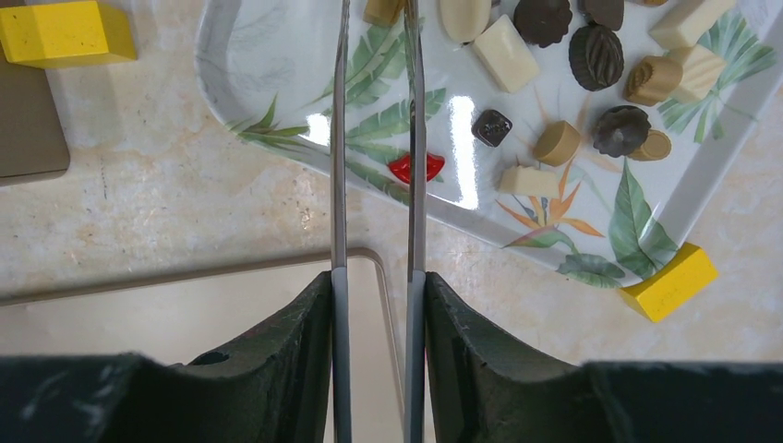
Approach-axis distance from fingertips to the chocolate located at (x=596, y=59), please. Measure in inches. around 5.1 in
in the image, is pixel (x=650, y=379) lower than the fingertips yes
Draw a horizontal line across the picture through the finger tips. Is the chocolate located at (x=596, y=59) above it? yes
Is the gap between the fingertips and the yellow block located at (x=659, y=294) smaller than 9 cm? no
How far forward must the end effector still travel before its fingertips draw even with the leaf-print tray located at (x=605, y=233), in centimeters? around 8.2 cm
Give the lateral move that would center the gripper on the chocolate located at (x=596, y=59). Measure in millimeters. 117 mm to the right
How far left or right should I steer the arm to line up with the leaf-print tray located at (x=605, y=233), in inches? 5.7 in to the right
